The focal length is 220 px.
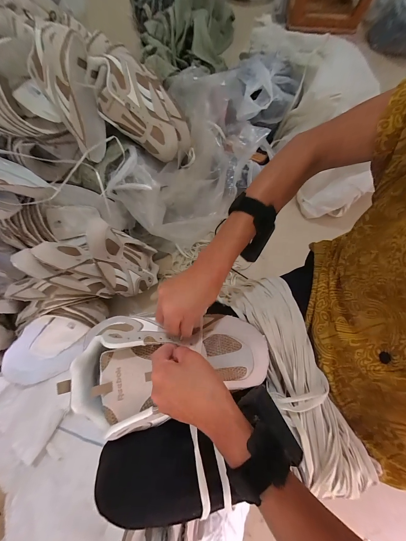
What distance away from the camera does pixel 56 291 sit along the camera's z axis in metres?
0.521

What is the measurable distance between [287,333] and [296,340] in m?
0.015

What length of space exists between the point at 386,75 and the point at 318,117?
0.720 meters

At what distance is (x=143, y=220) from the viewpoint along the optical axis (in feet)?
1.790

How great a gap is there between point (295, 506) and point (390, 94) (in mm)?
379

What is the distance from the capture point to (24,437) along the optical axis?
542 mm

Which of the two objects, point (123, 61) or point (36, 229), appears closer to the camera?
point (123, 61)

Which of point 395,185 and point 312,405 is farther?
point 312,405

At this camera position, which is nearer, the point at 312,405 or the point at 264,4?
the point at 312,405

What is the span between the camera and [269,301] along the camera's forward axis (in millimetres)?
333

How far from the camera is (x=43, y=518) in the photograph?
46.5 centimetres

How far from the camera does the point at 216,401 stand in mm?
196

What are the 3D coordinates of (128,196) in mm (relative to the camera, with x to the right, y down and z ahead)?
(-205, -205, 594)

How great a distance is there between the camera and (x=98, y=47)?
0.588m

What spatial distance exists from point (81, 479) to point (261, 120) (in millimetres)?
1105

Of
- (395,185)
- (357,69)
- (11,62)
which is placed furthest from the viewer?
(357,69)

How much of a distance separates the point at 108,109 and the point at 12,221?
14.88 inches

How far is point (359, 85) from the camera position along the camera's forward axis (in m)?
0.594

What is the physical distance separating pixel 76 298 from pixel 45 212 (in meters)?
0.282

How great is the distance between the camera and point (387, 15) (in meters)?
1.012

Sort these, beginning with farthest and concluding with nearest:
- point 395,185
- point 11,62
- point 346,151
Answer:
point 11,62, point 346,151, point 395,185

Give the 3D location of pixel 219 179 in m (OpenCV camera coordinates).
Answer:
(0.044, -0.252, 0.599)

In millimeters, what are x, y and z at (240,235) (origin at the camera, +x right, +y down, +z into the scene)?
(47, -43, 271)
